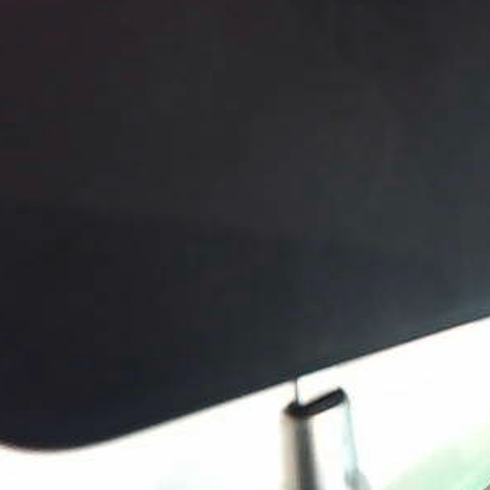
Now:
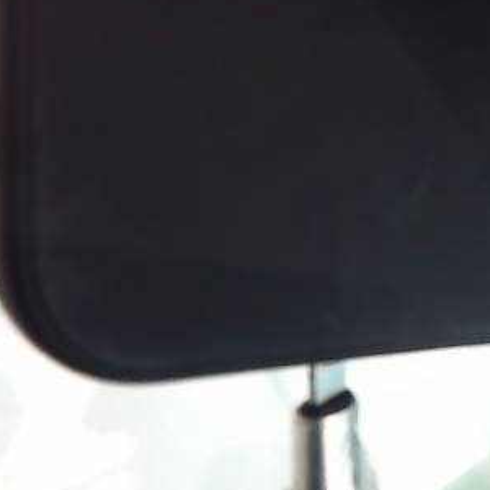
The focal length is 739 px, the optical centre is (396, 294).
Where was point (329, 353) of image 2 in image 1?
moved
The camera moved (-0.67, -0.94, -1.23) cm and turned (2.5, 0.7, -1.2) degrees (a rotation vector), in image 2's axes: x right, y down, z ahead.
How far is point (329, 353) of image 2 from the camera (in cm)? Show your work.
In image 1: it moved, so can't triangulate
Estimated depth ≈ 9.0 cm
